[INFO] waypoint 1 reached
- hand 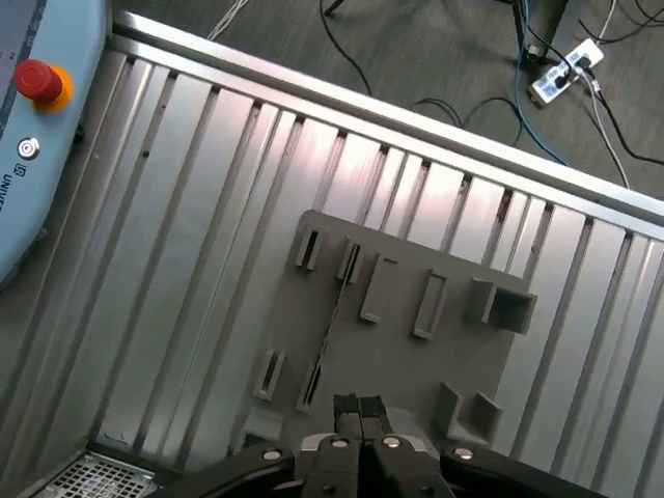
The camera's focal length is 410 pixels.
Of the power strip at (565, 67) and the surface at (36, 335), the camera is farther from the power strip at (565, 67).
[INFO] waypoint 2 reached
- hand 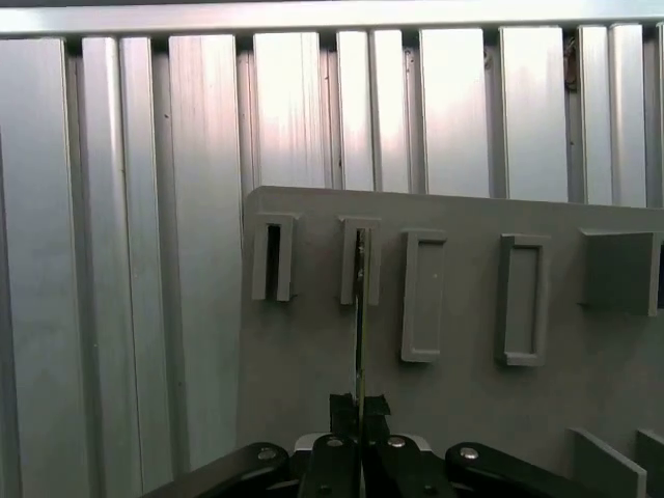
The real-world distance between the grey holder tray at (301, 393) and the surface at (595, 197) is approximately 0.170 m.
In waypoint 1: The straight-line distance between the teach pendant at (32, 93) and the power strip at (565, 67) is 1.340 m.
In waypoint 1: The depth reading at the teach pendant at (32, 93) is 0.296 m.
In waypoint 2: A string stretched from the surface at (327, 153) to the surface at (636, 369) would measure 0.181 m.
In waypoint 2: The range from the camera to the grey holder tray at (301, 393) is 0.189 m.
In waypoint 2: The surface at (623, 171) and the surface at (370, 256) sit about 0.137 m from each other.
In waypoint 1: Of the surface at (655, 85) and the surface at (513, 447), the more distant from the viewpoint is the surface at (655, 85).
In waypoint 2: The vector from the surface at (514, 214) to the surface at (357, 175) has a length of 0.075 m.
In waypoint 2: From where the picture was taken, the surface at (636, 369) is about 0.195 m away.
